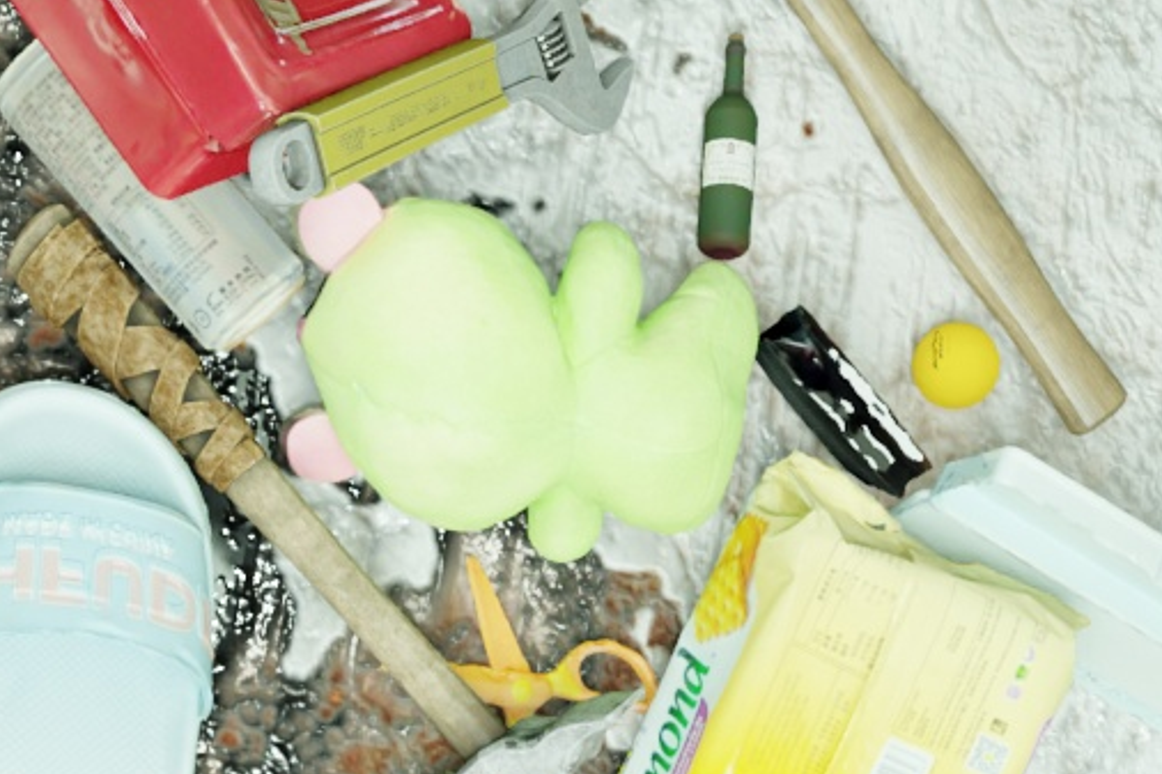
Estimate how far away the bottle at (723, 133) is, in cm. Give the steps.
Endpoints: (734, 34), (723, 260)
True span ≈ 10.3 cm
Span in pixels = √((734 - 723)² + (260 - 34)²) = 226 px
Focal length ≈ 2110 px
Distance = focal length × true span / span in pixels = 2110 × 10.3 / 226 = 96.2 cm
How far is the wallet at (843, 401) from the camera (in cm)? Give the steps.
Endpoints: (767, 327), (905, 491)
True span ≈ 9.2 cm
Span in pixels = √((905 - 767)² + (491 - 327)²) = 214 px
Distance = focal length × true span / span in pixels = 2110 × 9.2 / 214 = 90.7 cm
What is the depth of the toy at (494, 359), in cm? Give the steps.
Endpoints: (301, 341), (757, 341)
True span ≈ 18.5 cm
Span in pixels = 757 - 301 = 456 px
Distance = focal length × true span / span in pixels = 2110 × 18.5 / 456 = 85.6 cm
